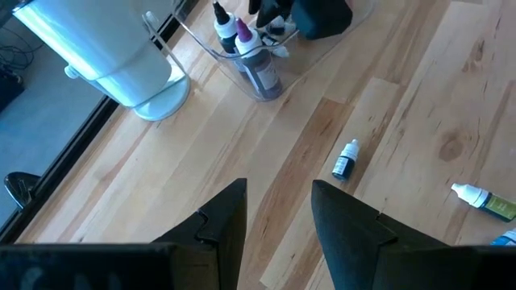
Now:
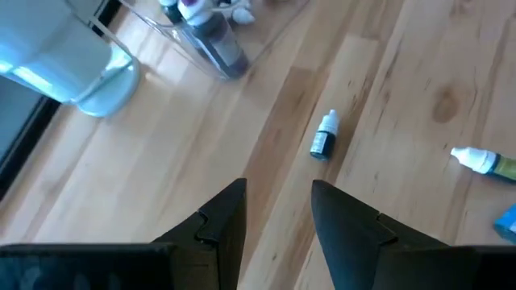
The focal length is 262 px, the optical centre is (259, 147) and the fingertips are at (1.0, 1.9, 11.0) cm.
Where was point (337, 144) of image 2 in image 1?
[355, 169]
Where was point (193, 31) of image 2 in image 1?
[243, 60]
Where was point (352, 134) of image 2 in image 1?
[369, 161]
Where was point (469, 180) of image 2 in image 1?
[465, 212]
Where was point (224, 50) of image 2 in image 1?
[265, 77]
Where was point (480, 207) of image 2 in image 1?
[472, 235]
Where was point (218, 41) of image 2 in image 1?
[262, 70]
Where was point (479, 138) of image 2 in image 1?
[477, 178]
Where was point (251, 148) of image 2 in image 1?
[281, 163]
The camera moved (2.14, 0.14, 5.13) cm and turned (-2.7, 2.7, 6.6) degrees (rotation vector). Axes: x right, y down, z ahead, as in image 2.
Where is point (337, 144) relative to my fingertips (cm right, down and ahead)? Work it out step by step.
In image 1: (355, 169)
Lens distortion: small
Without the rotation = (355, 169) rotated by (2.7, -2.7, -6.6) degrees = (342, 146)
Shift in x = 342 - 337 = 5 px, too small to triangulate
Estimated depth ≈ 25.0 cm
Right of the camera = (x - centre x) × depth / focal length = (337 - 259) × 25.0 / 262 = 7.4 cm
Down from the camera = (y - centre y) × depth / focal length = (144 - 147) × 25.0 / 262 = -0.3 cm
Offset = (right, down, depth) - fingertips = (7.4, -0.3, 25.0) - (1.0, 1.9, 11.0) = (6.4, -2.2, 14.0) cm
Would the fingertips close on that exact spot? no
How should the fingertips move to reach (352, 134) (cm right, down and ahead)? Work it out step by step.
In image 1: (369, 161)
Lens distortion: small
Without the rotation = (369, 161) rotated by (2.7, -2.7, -6.6) degrees = (355, 137)
Shift in x = 355 - 352 = 3 px, too small to triangulate
Estimated depth ≈ 24.9 cm
Right of the camera = (x - centre x) × depth / focal length = (352 - 259) × 24.9 / 262 = 8.8 cm
Down from the camera = (y - centre y) × depth / focal length = (134 - 147) × 24.9 / 262 = -1.2 cm
Offset = (right, down, depth) - fingertips = (8.8, -1.2, 24.9) - (1.0, 1.9, 11.0) = (7.8, -3.1, 13.9) cm
Would the fingertips close on that exact spot? no
